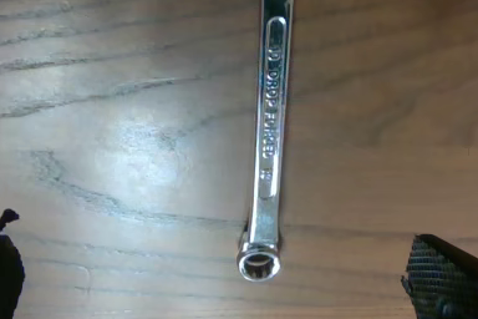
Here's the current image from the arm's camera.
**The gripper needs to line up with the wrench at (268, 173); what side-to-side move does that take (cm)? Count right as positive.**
+2.2

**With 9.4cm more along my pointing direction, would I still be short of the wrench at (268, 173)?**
No

